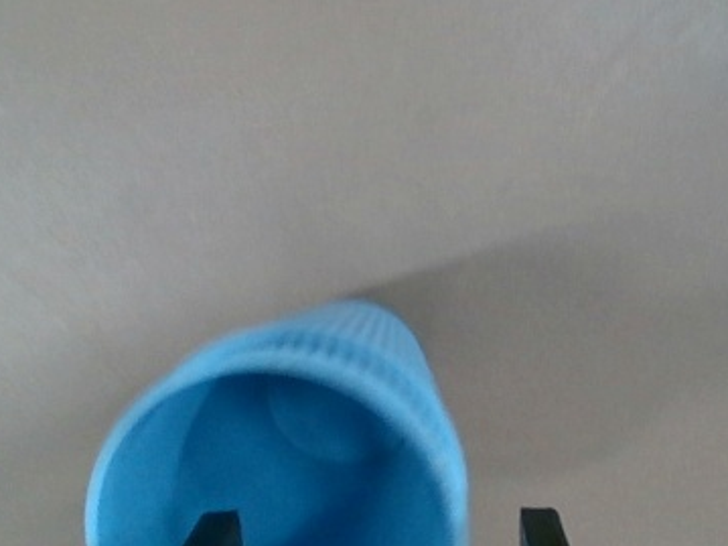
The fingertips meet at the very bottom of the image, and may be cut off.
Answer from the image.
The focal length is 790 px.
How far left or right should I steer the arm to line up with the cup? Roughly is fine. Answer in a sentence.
Relative to the jaws, the side-to-side position of the cup is 3 cm to the left.

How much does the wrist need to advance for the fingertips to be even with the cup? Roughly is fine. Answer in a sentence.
The approach-axis offset between the TCP and the cup is 12 cm.

